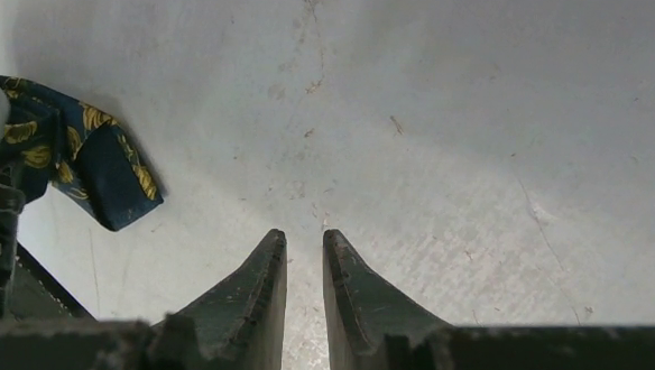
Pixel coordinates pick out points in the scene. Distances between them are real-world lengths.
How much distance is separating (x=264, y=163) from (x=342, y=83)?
0.174ft

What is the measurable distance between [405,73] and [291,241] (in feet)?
0.302

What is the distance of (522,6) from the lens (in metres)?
0.144

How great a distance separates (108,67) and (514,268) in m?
0.209

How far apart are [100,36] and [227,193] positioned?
4.03 inches

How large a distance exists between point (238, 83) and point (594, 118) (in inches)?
5.21

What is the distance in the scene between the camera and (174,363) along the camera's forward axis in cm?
3.9

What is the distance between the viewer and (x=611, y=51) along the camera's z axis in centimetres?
13.7

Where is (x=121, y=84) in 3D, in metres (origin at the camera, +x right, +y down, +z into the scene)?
(-0.104, -0.051, 0.239)

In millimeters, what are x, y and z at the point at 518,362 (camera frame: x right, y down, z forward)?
(13, 12, 33)

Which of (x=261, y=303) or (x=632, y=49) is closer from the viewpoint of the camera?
(x=261, y=303)

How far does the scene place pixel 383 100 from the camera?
17.5 centimetres

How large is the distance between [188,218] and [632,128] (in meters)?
0.193

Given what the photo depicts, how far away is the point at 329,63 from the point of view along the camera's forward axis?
0.180 m

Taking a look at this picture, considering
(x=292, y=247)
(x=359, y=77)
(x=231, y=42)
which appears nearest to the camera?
(x=359, y=77)

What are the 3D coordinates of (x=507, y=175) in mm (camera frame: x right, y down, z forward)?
(59, -3, 163)

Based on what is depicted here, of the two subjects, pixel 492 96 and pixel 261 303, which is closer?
pixel 261 303

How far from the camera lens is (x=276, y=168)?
0.683 feet

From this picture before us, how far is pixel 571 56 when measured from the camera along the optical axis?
14.3 centimetres

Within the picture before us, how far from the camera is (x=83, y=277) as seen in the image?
0.320 meters

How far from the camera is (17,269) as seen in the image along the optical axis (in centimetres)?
36.3

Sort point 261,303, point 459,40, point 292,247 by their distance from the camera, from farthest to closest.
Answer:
point 292,247 > point 459,40 > point 261,303

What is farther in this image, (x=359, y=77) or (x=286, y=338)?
(x=286, y=338)
